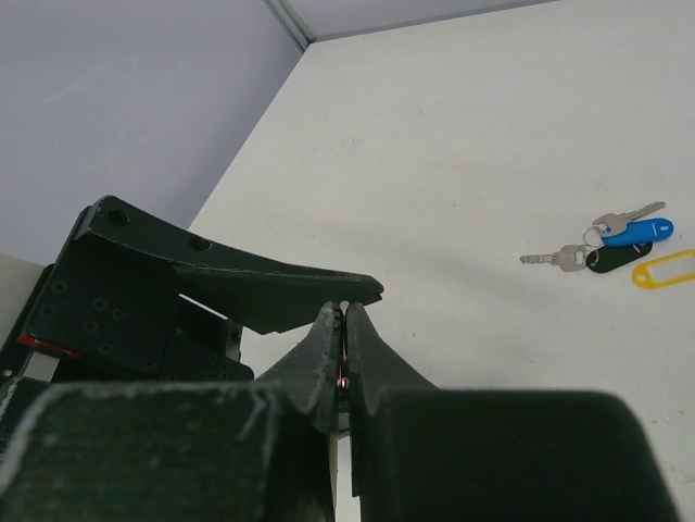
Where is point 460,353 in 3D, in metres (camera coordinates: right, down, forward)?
(0.097, 0.078, 0.367)

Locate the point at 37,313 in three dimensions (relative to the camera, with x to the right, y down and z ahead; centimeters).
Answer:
(-10.5, 1.7, 14.1)

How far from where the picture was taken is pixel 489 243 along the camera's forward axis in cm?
40.3

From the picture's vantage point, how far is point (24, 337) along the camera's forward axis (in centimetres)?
13.8

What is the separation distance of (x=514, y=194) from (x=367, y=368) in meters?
0.37

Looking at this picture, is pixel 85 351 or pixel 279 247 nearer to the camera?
pixel 85 351

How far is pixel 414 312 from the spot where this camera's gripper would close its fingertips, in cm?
27.1

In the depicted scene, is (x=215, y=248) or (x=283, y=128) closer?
(x=215, y=248)

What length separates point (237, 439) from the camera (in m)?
0.03

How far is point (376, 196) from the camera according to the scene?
51.6cm

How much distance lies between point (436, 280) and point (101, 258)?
0.31 metres

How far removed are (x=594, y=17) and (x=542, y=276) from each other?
325 mm

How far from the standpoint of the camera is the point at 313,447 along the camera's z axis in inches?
1.98

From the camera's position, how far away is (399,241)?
0.46 meters

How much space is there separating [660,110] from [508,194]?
0.15 m

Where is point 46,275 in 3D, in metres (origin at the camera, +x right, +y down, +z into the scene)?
(-0.113, 0.004, 0.156)

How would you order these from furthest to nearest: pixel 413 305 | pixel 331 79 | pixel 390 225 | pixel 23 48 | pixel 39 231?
1. pixel 331 79
2. pixel 39 231
3. pixel 23 48
4. pixel 390 225
5. pixel 413 305

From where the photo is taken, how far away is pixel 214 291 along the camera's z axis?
18.4cm

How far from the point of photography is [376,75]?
0.64 m

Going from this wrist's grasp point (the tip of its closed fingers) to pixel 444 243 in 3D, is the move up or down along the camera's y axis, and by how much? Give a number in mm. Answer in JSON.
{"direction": "up", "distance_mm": 39}

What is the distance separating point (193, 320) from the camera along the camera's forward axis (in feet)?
0.67

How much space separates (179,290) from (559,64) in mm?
474

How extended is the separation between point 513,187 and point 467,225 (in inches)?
2.28

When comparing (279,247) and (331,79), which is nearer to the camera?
(279,247)

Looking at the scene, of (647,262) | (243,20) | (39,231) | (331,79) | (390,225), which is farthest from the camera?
(243,20)

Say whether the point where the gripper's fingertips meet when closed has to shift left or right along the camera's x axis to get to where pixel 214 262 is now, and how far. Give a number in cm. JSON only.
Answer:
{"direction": "left", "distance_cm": 5.4}

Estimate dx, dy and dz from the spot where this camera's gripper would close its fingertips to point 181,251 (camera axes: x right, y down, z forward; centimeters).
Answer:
(-6.7, -2.3, 2.3)
